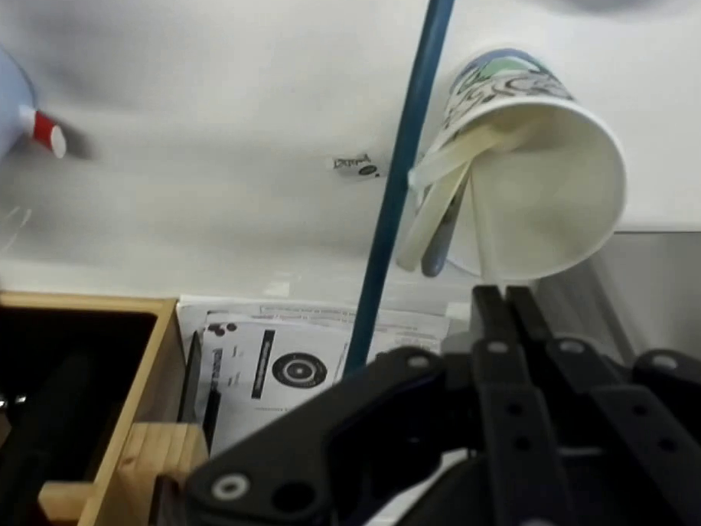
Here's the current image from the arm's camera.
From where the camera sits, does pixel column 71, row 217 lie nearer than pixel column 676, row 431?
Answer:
no
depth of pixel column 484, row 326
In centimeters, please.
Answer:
14.0
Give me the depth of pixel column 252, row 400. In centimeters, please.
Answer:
49.0
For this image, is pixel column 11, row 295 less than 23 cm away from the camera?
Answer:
no
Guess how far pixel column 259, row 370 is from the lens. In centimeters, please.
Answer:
46.6
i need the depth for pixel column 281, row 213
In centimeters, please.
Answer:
37.7
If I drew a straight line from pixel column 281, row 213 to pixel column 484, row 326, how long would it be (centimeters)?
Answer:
25.5
